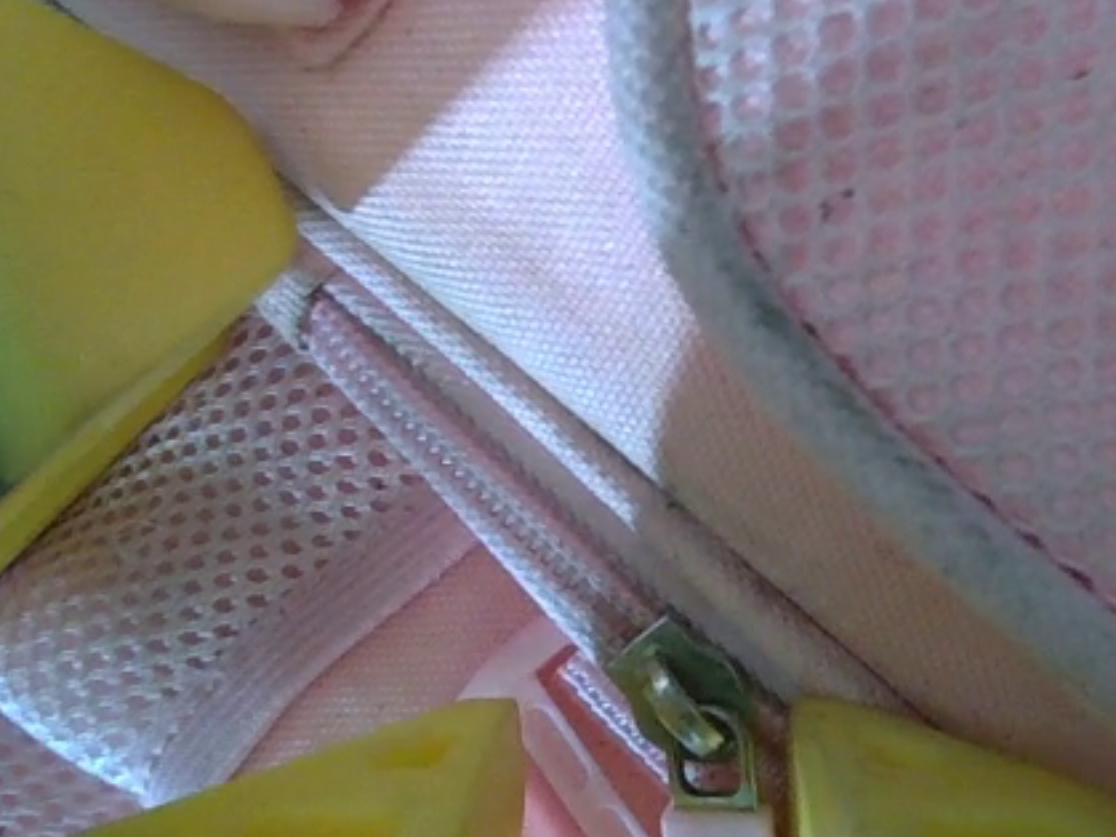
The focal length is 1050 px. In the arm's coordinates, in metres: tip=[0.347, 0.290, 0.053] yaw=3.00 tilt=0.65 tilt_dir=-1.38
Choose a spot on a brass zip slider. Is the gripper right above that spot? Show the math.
Brass zip slider: pixel (685, 699)
Going straight down, the gripper lands at: (662, 753)
Error right in the picture ≈ 0.004 m
Error up in the picture ≈ 0.006 m
Picture right, in the arm's axes = (cos(yaw), sin(yaw)) = (cos(3.00), sin(3.00)) = (-0.990, 0.141)
Picture up, in the arm's axes = (-sin(yaw), cos(yaw)) = (-0.141, -0.990)
Move = error right × picture right + error up × picture up = 0.004 × (-0.990, 0.141) + 0.006 × (-0.141, -0.990) = (-0.005, -0.005) m
New position = tip + move = (0.347, 0.290) + (-0.005, -0.005) = (0.342, 0.285) m
Distance to move = √((-0.005)² + (-0.005)²) = 0.007 m
Lined up (within 0.02 m)? 0.007 < 0.02, so yes
